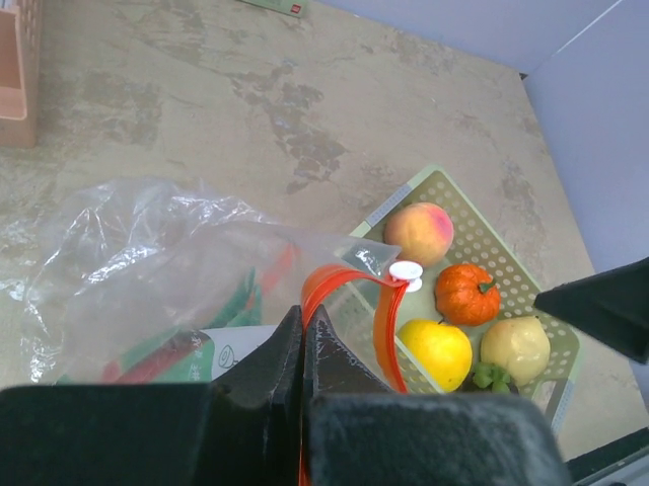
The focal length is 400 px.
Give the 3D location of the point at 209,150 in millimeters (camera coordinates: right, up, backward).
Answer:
(-131, 105, -428)

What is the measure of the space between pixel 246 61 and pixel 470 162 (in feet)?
1.229

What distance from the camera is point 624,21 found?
0.707m

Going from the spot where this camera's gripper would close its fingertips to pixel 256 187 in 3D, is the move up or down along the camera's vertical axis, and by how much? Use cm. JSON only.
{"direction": "up", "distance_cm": 9.0}

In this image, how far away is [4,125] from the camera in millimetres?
314

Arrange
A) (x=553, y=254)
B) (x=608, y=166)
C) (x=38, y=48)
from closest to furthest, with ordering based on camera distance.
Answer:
(x=38, y=48)
(x=553, y=254)
(x=608, y=166)

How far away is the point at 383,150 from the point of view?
554mm

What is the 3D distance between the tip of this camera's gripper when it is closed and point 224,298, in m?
0.237

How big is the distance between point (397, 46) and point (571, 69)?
39.6cm

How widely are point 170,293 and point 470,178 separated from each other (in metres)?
0.479

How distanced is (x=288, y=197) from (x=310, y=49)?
250 millimetres

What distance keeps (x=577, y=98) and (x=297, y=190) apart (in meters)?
0.653

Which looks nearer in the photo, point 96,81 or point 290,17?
point 96,81

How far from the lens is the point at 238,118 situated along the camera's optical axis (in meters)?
0.460

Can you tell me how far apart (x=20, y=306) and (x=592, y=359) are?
0.730 meters

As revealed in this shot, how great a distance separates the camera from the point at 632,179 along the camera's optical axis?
2.252ft

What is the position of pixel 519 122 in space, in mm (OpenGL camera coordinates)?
(369, 242, -759)

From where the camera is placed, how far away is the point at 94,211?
1.155ft

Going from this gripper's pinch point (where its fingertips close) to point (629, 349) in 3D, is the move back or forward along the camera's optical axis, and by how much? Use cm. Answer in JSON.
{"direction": "forward", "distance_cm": 11.1}

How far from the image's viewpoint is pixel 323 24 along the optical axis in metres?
0.592

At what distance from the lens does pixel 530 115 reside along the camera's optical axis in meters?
0.786

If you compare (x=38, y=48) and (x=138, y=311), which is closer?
(x=138, y=311)

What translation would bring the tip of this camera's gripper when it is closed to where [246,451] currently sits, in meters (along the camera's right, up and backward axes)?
(-0.002, 0.000, 0.100)

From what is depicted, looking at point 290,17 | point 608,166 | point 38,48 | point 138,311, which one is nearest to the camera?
point 138,311

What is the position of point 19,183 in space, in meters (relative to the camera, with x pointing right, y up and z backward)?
(-0.265, 0.054, -0.333)

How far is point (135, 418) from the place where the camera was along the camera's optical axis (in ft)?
0.102

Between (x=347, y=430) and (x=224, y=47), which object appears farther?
(x=224, y=47)
